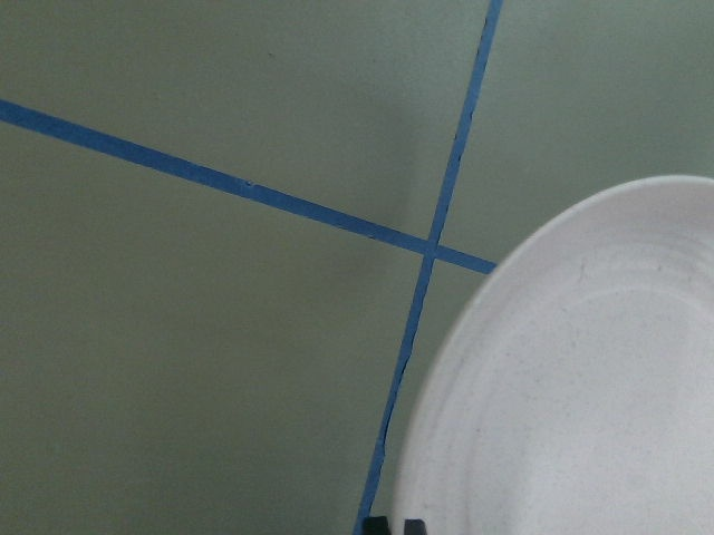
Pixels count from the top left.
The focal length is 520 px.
Estimate the distance that separates the surface at x=471, y=245 and the surface at x=365, y=246. 86 millimetres
Estimate the distance that separates the surface at x=60, y=479 and the surface at x=151, y=165. 172 millimetres
Estimate the distance that separates the surface at x=672, y=424 and the surface at x=389, y=173. 215 millimetres
